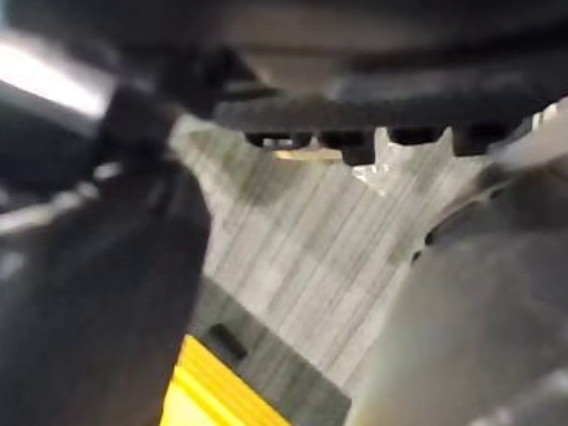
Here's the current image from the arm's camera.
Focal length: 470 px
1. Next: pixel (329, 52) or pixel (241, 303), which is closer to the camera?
pixel (329, 52)
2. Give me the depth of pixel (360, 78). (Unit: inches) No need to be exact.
about 3 inches
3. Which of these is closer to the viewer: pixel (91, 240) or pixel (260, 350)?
pixel (91, 240)
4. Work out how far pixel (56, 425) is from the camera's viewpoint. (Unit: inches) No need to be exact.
about 3 inches
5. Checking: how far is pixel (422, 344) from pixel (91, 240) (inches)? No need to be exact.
about 2 inches
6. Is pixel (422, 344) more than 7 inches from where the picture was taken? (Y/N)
N
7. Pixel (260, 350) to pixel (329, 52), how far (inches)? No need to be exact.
about 28 inches
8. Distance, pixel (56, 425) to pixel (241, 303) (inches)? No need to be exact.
about 26 inches
